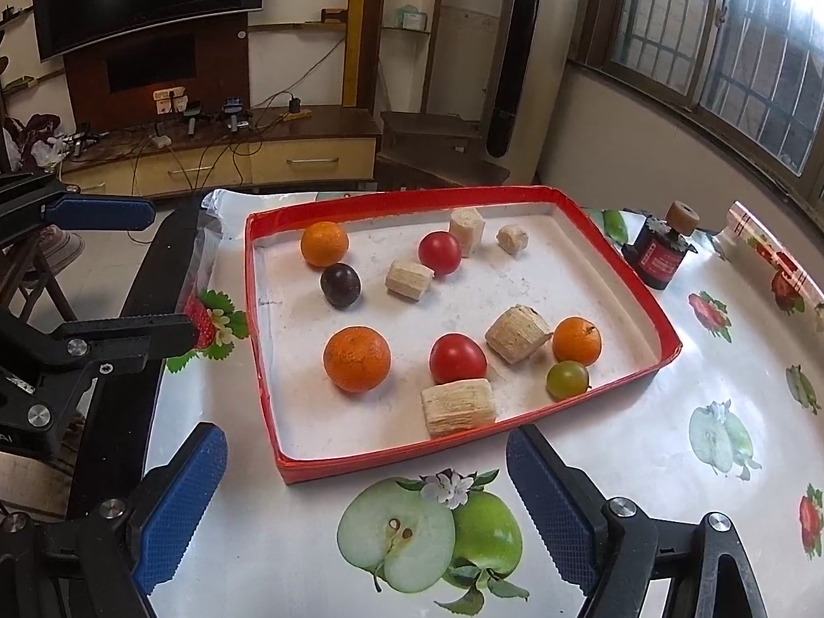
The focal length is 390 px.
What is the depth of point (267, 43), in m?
1.549
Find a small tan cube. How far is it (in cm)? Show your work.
Pixel: (465, 223)
Endpoints: (466, 207), (466, 257)
Span in pixels = 257 - 207 = 50 px
Actual span ≈ 4.0 cm
Distance from the camera = focal length · actual span / span in pixels = 390 · 4.0 / 50 = 31.2 cm
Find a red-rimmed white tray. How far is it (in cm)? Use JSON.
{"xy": [324, 431], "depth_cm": 20.0}
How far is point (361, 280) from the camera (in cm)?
27.9
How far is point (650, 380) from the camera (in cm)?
23.9
